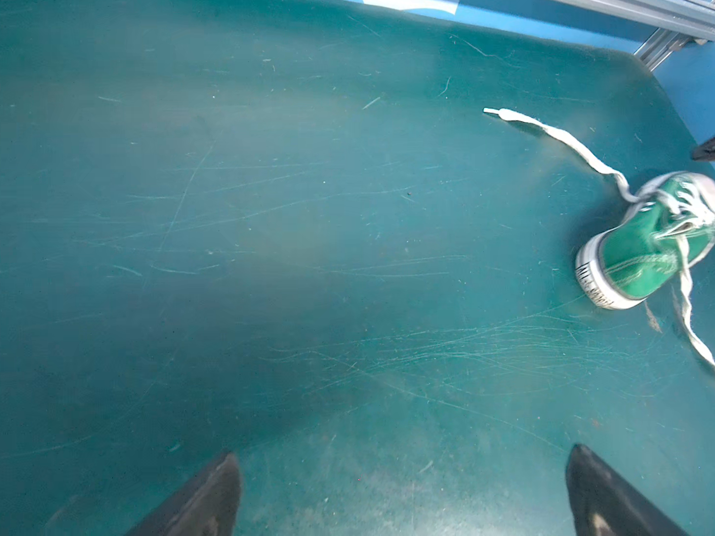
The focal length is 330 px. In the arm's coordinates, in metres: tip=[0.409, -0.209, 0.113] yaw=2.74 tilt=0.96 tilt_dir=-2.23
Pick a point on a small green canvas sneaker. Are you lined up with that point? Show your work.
Small green canvas sneaker: at (668, 228)
Going straight down, the gripper lands at: (332, 445)
Error right in the image ≈ 0.234 m
Error up in the image ≈ 0.136 m
Image right, in the arm's axes = (cos(yaw), sin(yaw)) = (cos(2.74), sin(2.74)) = (-0.920, 0.391)
Image up, in the arm's axes = (-sin(yaw), cos(yaw)) = (-0.391, -0.920)
Move = error right × image right + error up × image up = 0.234 × (-0.920, 0.391) + 0.136 × (-0.391, -0.920) = (-0.268, -0.034) m
New position = tip + move = (0.409, -0.209) + (-0.268, -0.034) = (0.141, -0.243) m
Distance to move = √((-0.268)² + (-0.034)²) = 0.270 m
Lined up (within 0.02 m)? 0.270 ≥ 0.02, so no
